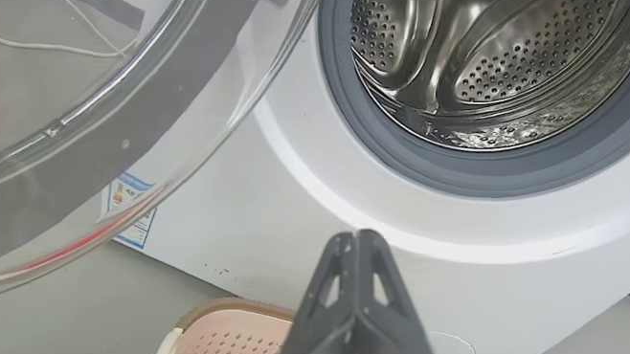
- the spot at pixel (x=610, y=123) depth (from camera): 17.4 inches
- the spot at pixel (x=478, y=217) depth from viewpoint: 20.3 inches
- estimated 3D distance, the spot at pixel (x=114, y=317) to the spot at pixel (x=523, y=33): 28.6 inches
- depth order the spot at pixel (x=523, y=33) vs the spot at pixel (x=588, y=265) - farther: the spot at pixel (x=523, y=33)
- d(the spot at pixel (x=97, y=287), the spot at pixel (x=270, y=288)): 8.4 inches
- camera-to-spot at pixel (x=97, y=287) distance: 24.0 inches
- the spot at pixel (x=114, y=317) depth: 23.2 inches
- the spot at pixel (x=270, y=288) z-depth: 24.5 inches
